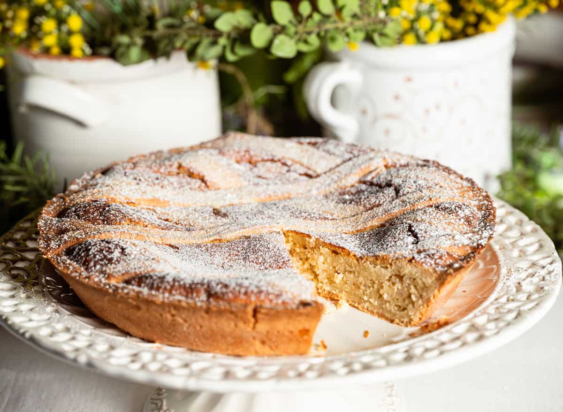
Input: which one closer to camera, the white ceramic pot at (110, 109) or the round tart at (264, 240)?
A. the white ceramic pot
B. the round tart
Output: B. the round tart
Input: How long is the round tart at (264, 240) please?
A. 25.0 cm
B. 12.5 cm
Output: A. 25.0 cm
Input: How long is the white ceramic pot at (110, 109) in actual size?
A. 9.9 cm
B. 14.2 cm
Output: B. 14.2 cm
